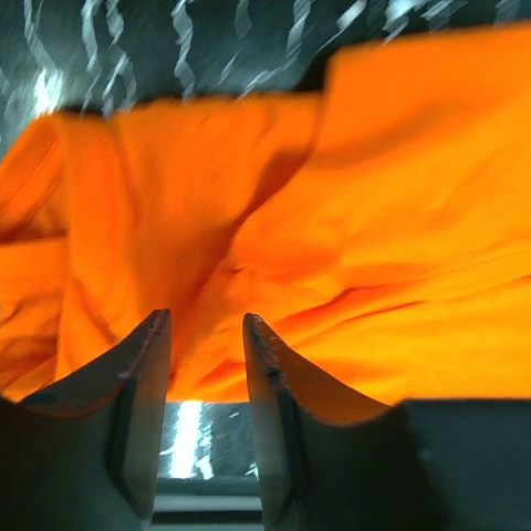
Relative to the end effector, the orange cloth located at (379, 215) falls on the right.
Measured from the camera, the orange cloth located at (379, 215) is 17 cm away.
